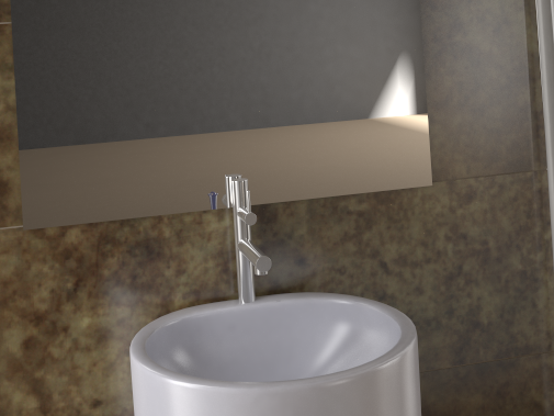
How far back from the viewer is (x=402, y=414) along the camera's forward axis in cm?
149

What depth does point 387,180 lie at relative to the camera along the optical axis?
1.85 meters

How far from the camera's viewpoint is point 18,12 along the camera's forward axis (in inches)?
63.6

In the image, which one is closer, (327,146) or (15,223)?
(15,223)

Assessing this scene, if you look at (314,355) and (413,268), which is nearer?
(314,355)

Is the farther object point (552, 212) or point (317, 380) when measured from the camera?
point (552, 212)

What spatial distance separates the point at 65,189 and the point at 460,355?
0.83m

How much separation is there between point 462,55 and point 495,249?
39 centimetres

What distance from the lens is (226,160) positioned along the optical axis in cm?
176

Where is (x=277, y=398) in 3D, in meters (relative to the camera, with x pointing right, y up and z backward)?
(0.00, -0.25, -1.39)

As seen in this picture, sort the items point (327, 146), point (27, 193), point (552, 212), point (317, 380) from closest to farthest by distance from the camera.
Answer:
point (317, 380), point (27, 193), point (327, 146), point (552, 212)

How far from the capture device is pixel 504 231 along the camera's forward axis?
1.93 meters

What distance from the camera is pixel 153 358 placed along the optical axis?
5.39 ft

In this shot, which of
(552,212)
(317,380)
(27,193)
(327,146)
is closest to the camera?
(317,380)

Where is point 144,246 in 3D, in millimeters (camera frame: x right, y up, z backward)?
(-239, -66, -1756)

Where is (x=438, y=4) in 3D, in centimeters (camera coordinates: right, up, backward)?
(32, 39, -182)

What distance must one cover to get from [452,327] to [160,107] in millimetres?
717

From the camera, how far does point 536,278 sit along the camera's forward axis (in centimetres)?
197

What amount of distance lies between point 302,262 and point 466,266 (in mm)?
333

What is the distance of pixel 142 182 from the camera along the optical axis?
5.66 ft

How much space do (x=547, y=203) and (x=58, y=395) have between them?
998 mm

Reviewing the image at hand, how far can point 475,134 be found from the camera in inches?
74.2

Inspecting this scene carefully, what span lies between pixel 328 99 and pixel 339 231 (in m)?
0.25
